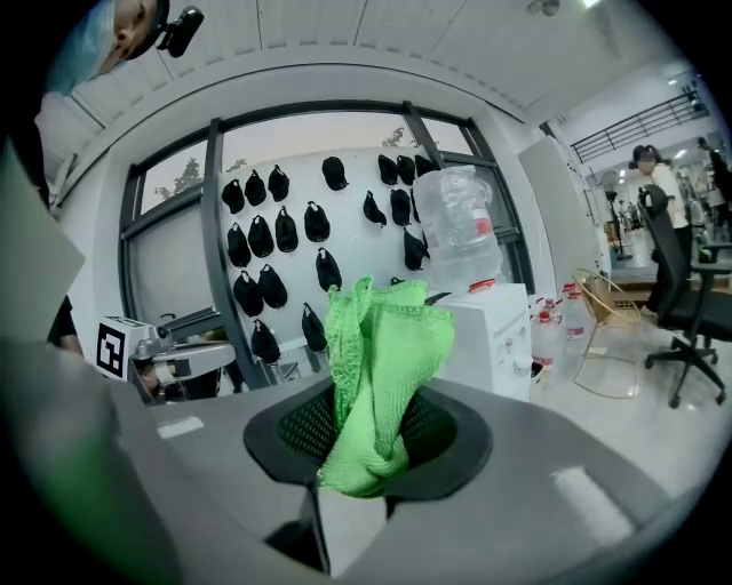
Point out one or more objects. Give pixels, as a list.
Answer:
- green cloth (379, 366)

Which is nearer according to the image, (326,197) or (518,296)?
(518,296)

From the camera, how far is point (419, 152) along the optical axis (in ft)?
4.10

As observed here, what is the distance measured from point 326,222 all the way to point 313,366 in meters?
0.93

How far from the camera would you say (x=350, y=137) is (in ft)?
3.77

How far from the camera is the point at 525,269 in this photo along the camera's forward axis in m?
1.46

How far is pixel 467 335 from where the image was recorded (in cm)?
56.0

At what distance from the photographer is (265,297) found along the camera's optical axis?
0.93 meters

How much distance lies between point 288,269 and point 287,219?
0.30 metres

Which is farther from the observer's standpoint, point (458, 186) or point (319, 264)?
point (319, 264)

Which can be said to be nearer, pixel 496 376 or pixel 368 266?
pixel 496 376

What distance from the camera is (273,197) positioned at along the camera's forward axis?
97.2 cm

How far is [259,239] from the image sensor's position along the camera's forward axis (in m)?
0.90

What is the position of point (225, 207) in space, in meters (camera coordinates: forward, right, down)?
(0.892, -0.946, -0.542)

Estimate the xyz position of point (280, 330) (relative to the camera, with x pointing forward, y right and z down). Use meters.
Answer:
(0.977, -0.536, 0.259)

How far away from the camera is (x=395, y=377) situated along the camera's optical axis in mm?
63

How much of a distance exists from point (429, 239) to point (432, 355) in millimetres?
678

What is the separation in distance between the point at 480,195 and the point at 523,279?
159.6cm
